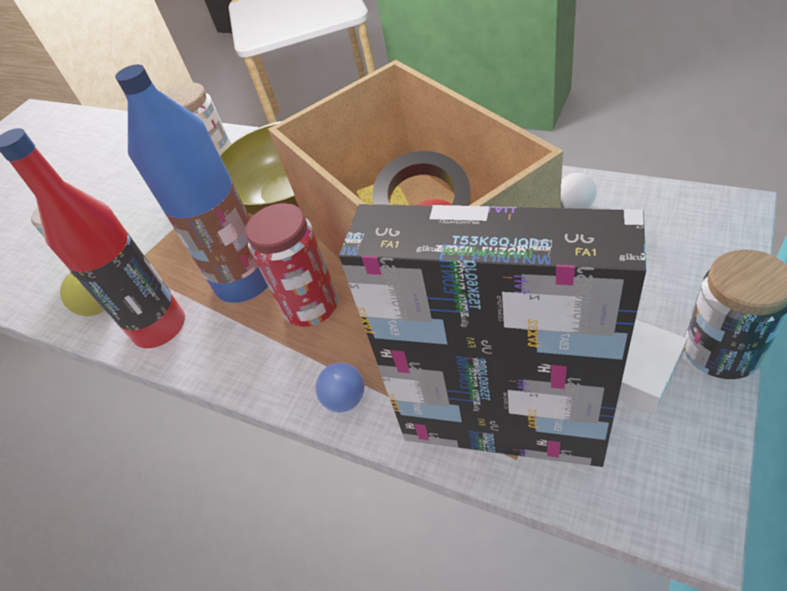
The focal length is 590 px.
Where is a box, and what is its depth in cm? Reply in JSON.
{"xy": [500, 322], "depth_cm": 42.4}
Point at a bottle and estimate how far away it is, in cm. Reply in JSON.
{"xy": [96, 248], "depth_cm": 64.0}
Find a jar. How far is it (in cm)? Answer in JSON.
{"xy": [737, 314], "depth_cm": 52.8}
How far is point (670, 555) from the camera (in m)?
0.508
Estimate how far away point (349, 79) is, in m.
2.525
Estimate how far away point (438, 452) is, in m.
0.606
